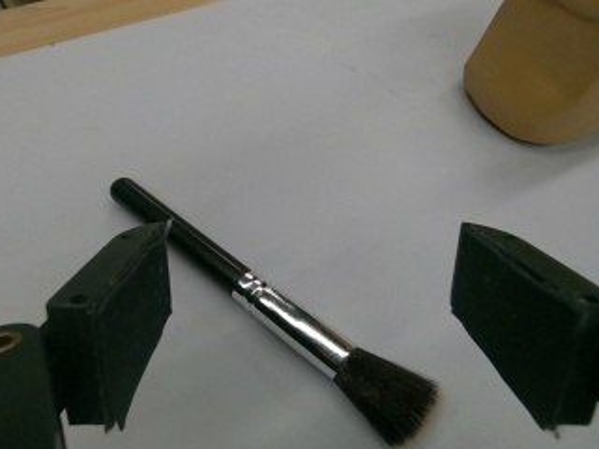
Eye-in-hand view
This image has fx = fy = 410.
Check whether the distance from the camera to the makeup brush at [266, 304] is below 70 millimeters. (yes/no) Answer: No.
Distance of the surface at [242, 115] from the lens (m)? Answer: The depth is 0.208 meters.
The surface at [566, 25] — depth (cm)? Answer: Roughly 16.5 centimeters.
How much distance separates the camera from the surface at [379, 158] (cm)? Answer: I'd say 19.7 centimeters.
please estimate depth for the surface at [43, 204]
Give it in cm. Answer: Roughly 17.1 centimeters from the viewpoint.
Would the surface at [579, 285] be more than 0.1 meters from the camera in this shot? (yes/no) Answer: No.
